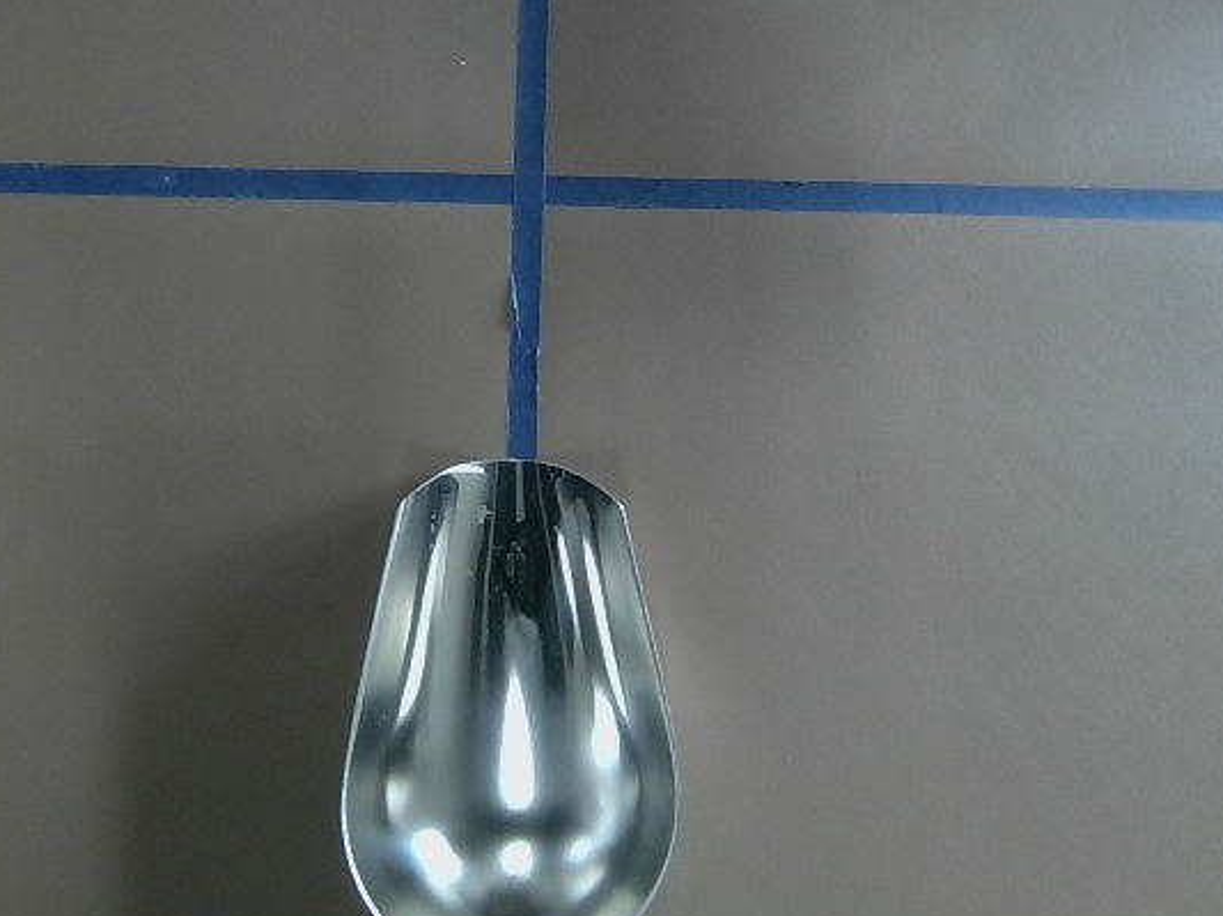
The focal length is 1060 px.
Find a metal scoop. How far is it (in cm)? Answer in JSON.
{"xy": [510, 777], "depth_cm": 31.9}
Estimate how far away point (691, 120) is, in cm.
35.1
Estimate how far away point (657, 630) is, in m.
0.347
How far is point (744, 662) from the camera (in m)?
0.347
